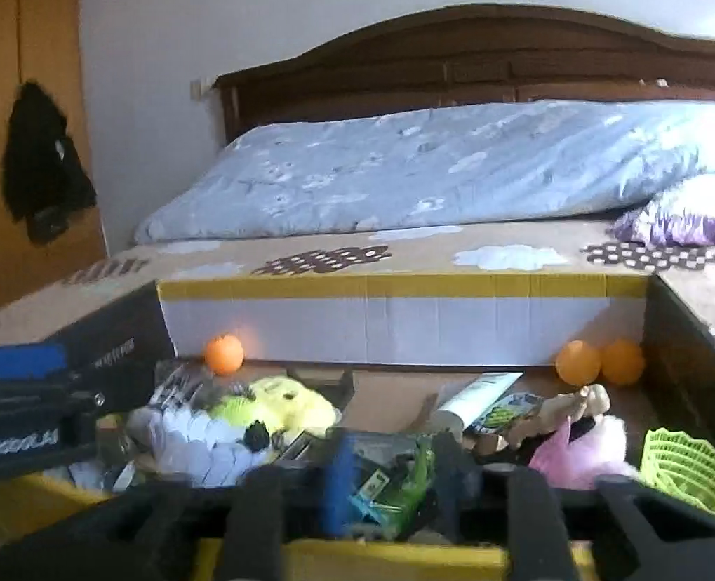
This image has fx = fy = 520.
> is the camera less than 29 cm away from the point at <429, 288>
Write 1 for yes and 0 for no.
0
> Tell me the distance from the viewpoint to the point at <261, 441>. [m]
0.25 m
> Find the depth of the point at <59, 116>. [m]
2.10 m
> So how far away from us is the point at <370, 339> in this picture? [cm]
49 cm
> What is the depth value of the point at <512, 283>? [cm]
44 cm
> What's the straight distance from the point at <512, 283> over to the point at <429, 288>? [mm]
74 mm
